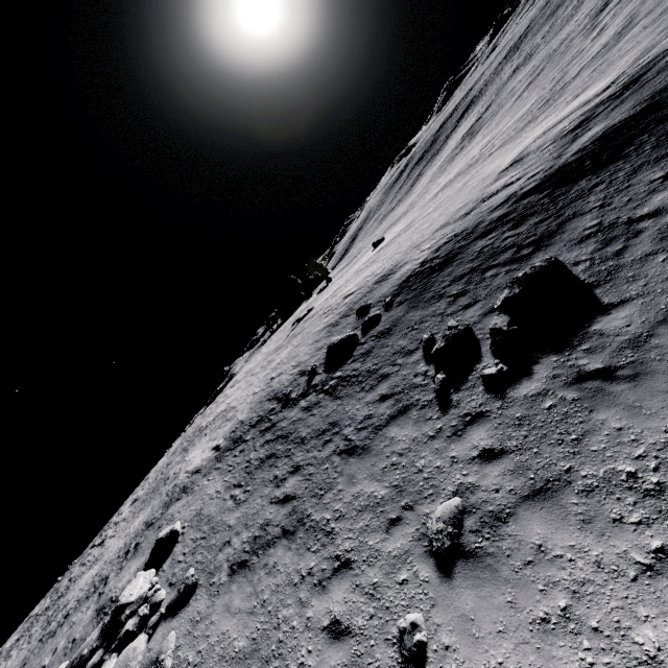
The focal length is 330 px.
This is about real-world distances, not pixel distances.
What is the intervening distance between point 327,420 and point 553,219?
10321 millimetres

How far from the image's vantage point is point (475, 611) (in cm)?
479

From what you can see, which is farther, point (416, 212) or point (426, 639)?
point (416, 212)

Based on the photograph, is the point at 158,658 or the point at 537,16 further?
the point at 537,16

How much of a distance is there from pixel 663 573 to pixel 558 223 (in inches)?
397

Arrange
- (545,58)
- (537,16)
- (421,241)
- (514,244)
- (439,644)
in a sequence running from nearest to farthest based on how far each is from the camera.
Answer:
1. (439,644)
2. (514,244)
3. (421,241)
4. (545,58)
5. (537,16)

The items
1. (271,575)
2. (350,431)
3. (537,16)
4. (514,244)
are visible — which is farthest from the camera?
(537,16)

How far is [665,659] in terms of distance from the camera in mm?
3406

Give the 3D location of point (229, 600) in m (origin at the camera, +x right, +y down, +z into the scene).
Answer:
(-2.56, 6.50, 8.14)

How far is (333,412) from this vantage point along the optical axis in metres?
11.9

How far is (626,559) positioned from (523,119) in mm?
31175

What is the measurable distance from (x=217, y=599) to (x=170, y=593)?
256cm

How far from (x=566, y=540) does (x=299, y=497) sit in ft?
21.8

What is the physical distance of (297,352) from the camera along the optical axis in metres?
21.0

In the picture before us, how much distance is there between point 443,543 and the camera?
575cm

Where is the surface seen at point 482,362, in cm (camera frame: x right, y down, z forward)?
(384, 74, 862)

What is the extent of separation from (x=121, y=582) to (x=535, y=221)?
2030 cm

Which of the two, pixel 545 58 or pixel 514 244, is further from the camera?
pixel 545 58

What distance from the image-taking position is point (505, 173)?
18219 millimetres

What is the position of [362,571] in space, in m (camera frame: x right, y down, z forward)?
(0.55, 4.57, 6.43)

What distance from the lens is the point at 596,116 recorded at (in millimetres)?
14586

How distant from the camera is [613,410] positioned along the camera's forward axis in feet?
18.4

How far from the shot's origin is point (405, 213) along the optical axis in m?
48.2
